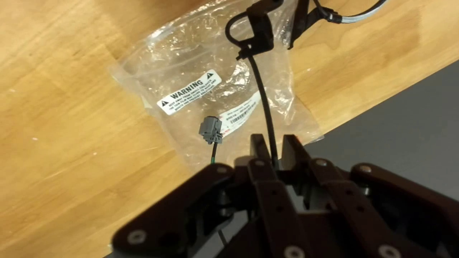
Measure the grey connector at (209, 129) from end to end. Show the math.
Actual size: about 4.3 cm
Opposite edges: (209, 116), (210, 144)
Size in pixels = sqrt((210 - 209)^2 + (144 - 116)^2) = 28 px
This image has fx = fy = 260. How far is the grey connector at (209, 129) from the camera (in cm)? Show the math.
Depth = focal length * actual size / size in pixels = 260 * 4.3 / 28 = 39.9 cm
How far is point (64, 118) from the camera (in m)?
0.352
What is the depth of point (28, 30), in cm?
28.5
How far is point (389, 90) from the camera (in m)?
0.463
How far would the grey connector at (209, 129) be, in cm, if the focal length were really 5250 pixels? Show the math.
Depth = focal length * actual size / size in pixels = 5250 * 4.3 / 28 = 806.2 cm
